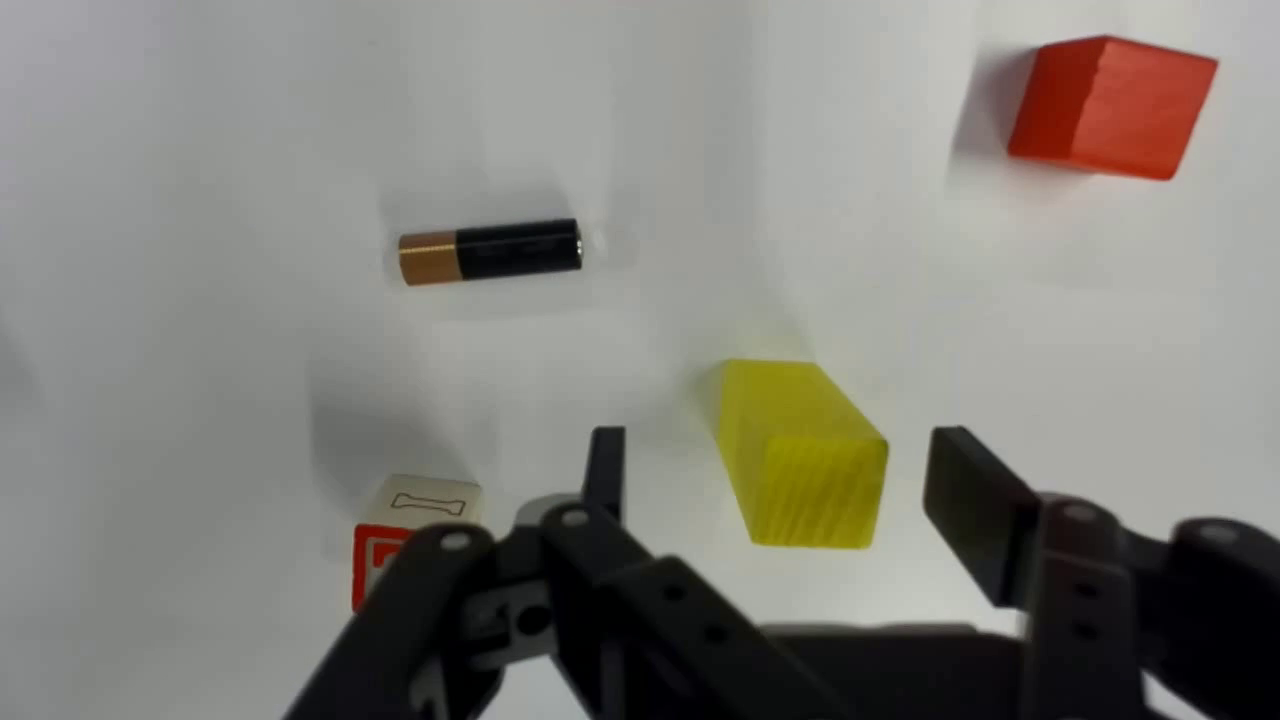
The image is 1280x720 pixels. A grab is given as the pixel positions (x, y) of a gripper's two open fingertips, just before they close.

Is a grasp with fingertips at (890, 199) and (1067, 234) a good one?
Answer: No

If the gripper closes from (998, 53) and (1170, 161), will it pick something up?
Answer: Yes

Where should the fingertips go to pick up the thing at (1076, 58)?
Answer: [[1005, 43], [1124, 204]]

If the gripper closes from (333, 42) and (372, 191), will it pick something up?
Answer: No

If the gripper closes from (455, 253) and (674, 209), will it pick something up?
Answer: No

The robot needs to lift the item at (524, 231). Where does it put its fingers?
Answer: [[483, 180], [504, 312]]

